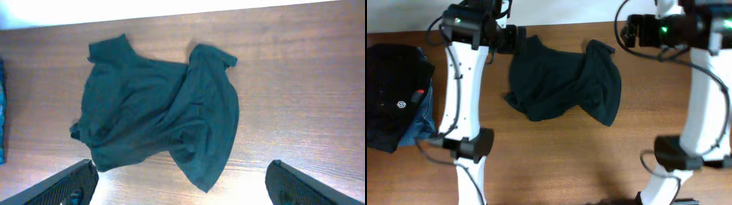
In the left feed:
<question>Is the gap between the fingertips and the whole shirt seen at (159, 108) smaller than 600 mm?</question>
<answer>Yes</answer>
